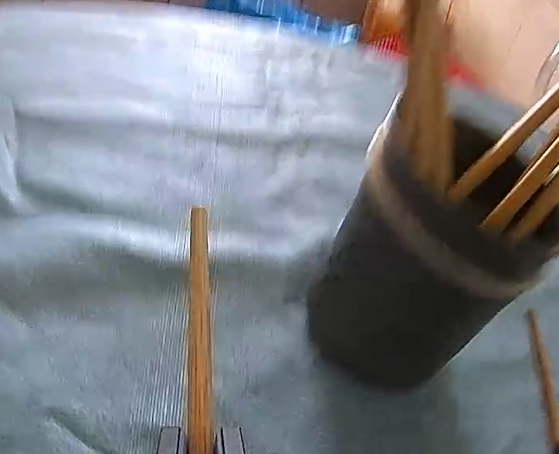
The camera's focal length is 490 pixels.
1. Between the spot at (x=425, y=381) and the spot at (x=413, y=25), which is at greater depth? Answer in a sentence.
My answer is the spot at (x=425, y=381).
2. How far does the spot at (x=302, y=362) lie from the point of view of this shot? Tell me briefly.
About 8.1 inches.
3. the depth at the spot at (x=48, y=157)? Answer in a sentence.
It's about 10.3 inches away.
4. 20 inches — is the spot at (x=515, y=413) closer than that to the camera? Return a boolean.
True
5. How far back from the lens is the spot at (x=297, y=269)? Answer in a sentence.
The camera is 9.6 inches from the spot at (x=297, y=269).
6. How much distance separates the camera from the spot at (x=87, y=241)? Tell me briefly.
About 8.7 inches from the camera.
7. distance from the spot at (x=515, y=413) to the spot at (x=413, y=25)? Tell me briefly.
~7.3 inches
